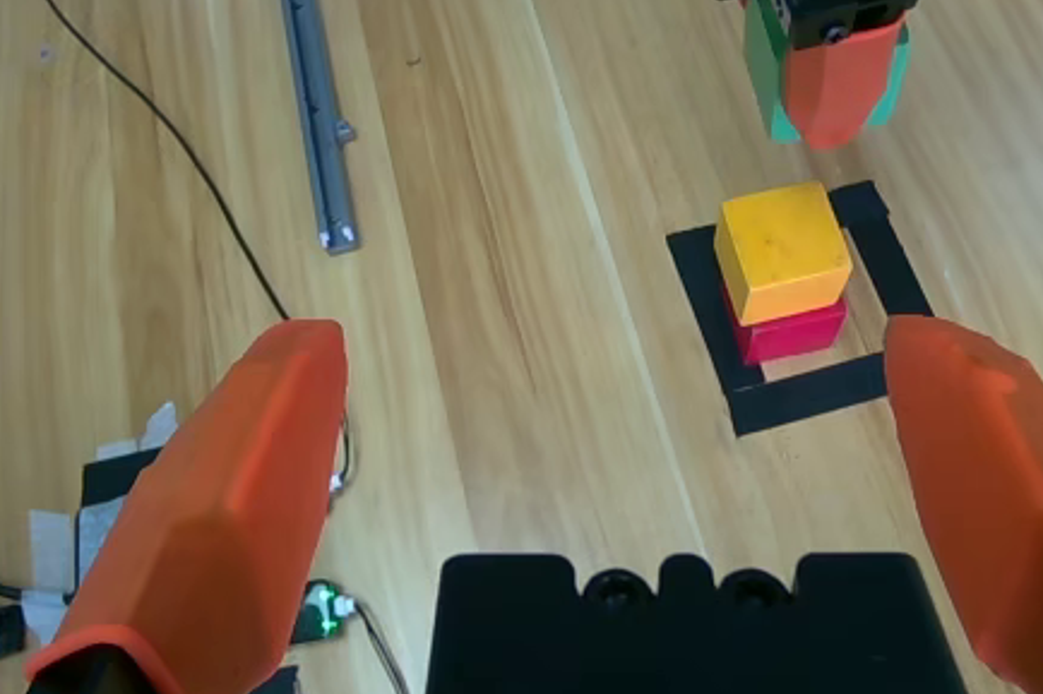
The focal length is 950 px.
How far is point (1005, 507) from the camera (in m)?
0.109
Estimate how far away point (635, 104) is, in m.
0.475
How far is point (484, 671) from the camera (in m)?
0.074
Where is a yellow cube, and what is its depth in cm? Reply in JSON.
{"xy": [784, 260], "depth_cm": 34.9}
